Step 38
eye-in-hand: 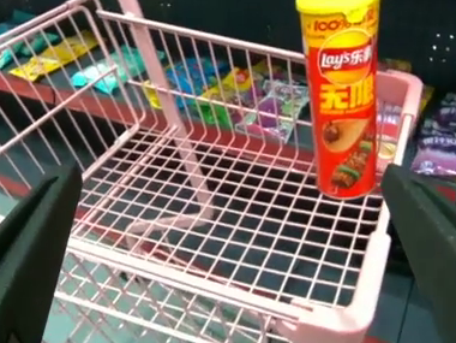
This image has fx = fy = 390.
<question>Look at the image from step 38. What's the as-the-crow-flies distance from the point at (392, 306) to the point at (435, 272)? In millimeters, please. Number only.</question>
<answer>877</answer>
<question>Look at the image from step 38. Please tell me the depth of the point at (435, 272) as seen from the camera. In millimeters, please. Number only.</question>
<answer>103</answer>
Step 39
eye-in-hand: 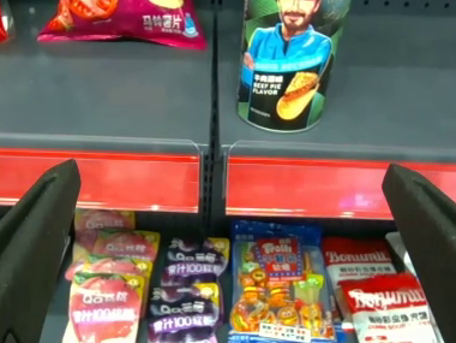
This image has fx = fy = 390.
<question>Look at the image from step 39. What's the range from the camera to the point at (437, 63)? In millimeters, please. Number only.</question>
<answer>392</answer>
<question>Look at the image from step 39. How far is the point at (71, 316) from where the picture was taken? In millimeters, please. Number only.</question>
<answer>570</answer>
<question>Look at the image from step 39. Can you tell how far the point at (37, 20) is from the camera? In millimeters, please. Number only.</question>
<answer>437</answer>
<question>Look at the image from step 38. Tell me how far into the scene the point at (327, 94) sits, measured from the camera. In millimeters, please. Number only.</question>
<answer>375</answer>
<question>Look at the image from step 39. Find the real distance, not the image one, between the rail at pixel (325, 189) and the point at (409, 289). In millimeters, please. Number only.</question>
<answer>457</answer>
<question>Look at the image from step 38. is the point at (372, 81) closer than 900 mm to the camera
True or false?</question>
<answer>True.</answer>
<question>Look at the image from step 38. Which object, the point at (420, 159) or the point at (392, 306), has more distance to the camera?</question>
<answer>point at (392, 306)</answer>
